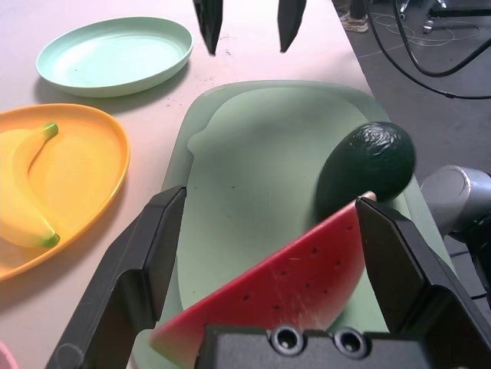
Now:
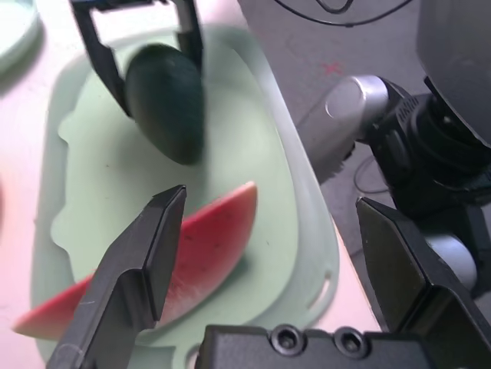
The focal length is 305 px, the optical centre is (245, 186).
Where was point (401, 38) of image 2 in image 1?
out of view
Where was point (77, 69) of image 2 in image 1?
[213, 97]
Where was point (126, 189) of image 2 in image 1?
[239, 210]
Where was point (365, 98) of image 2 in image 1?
[470, 190]
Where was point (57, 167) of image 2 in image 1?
[179, 174]
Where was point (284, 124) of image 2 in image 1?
hidden
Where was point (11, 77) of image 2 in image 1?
[156, 93]
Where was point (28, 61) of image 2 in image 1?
[172, 84]
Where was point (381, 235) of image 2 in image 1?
on the gripper
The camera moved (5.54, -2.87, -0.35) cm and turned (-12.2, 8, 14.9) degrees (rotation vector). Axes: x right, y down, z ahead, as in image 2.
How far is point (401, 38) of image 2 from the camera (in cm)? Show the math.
Same point in image 1: out of view, so can't triangulate
Depth by eye ≈ 138.6 cm
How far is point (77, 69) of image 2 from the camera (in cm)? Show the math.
Same point in image 1: (213, 97)
Lens distortion: small
Corrected for the turn = (213, 97) rotated by (12.2, -8, -14.9) degrees = (131, 36)
Disparity in x = 131 − 77 = 54 px
Pixels from centre = 131 − 245 = -114 px
Depth = (focal length × move right − pixels from centre × move ahead) / disparity = (305 × 5.54 − (-114) × (-0.35)) / 54 = (1689.7 − 39.9) / 54 = 1649.8 / 54 = 30.6 cm
